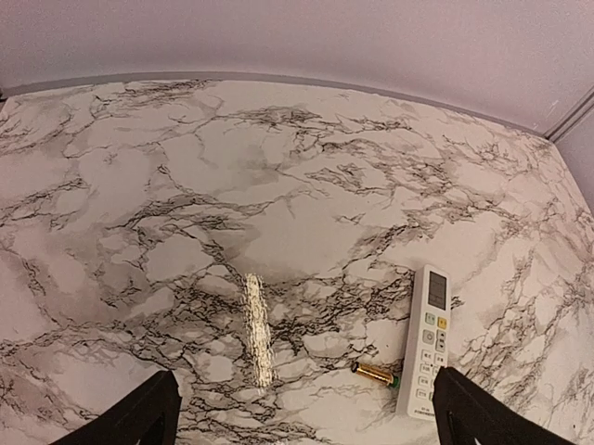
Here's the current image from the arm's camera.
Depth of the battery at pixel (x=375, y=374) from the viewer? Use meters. About 0.24 m.
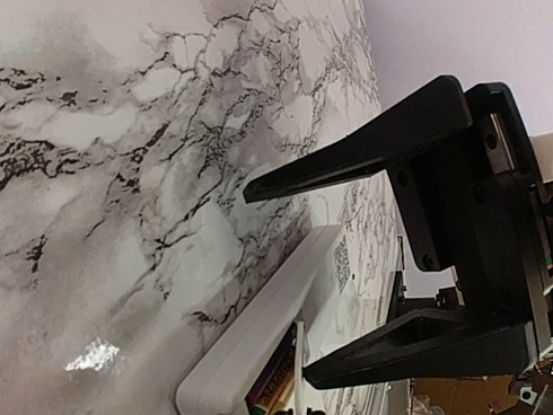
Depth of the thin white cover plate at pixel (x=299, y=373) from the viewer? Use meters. About 0.11 m.
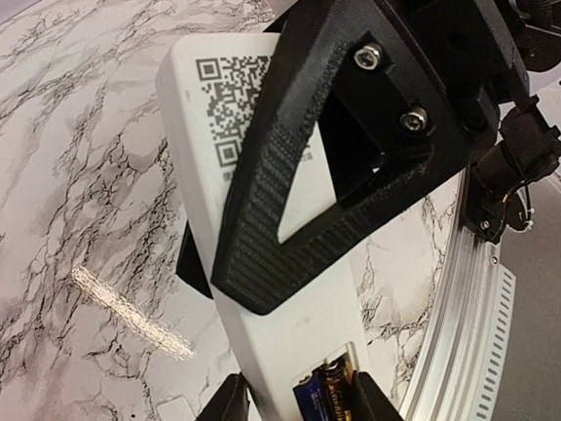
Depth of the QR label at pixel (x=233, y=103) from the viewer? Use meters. About 0.07 m.
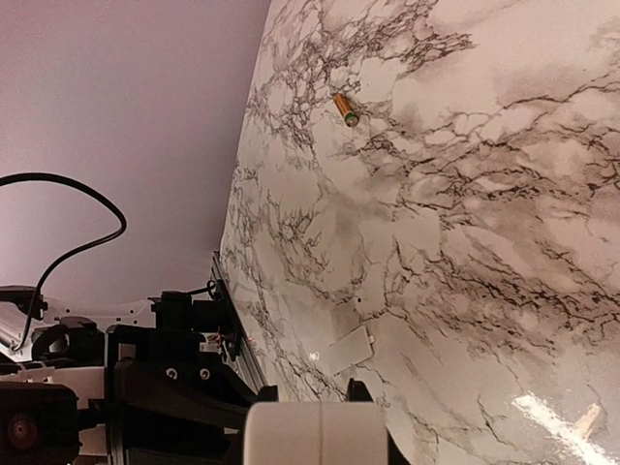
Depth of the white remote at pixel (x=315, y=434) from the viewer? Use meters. About 0.06 m.
